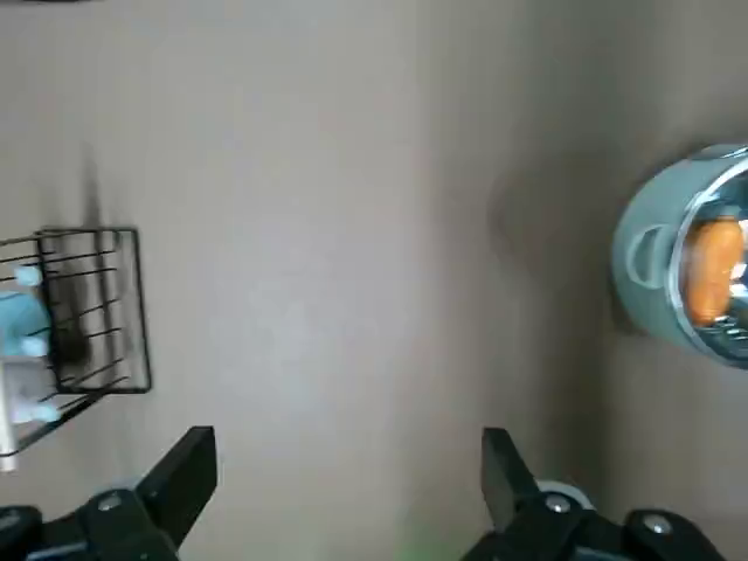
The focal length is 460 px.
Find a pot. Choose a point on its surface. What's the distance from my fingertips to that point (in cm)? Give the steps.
Where the fingertips would meet: pixel (352, 434), depth ≈ 15.6 cm
Pot: pixel (655, 276), depth ≈ 49.1 cm
Forward = object depth - fingertip depth = 49.1 - 15.6 = 33.5 cm
Right of the fingertips ≈ 31.2 cm
Down from the fingertips ≈ -6.2 cm
Distance = √(forward² + right² + down²) = √(33.5² + 31.2² + (-6.2)²) = 46.2 cm
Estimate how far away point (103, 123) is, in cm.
58.4
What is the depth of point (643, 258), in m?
0.503
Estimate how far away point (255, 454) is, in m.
0.658
